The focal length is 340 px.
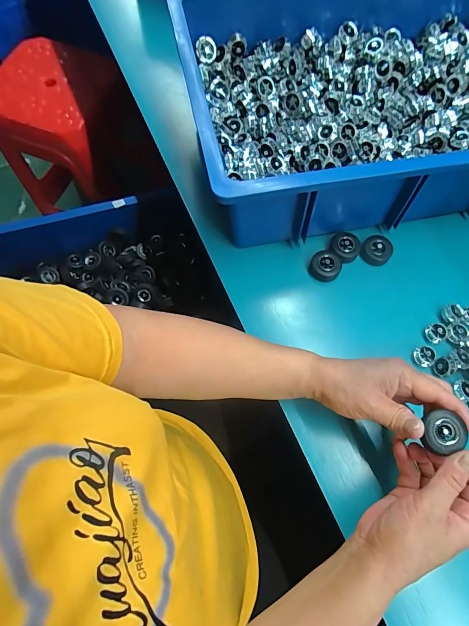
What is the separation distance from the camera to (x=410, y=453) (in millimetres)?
276

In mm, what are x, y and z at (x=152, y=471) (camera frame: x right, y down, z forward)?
(-54, 115, 238)

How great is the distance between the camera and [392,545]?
217mm

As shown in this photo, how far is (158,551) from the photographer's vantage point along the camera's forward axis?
0.206m

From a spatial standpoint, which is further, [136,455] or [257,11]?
[257,11]

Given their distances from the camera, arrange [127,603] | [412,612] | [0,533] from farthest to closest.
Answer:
[412,612] → [127,603] → [0,533]

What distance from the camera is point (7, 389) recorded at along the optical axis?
201 mm

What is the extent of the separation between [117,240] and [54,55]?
71.1cm

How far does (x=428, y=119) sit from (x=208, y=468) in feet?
1.823

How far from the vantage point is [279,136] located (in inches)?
18.62

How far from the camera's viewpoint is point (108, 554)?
17.8 cm

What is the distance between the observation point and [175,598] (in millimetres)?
197

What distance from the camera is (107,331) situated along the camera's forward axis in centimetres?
30.2

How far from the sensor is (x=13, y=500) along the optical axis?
0.166 m

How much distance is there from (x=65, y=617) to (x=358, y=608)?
189 millimetres

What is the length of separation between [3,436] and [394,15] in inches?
28.41

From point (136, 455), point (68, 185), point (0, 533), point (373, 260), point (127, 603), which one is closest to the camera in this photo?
point (0, 533)

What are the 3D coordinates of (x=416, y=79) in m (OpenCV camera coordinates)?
(0.270, -0.326, 0.504)

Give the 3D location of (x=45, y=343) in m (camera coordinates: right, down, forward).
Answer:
(-0.124, 0.026, 0.253)

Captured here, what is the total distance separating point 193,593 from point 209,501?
11.8 cm

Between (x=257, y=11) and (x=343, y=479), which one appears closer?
(x=343, y=479)

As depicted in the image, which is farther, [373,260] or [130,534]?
[373,260]

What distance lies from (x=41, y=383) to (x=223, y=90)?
0.446m
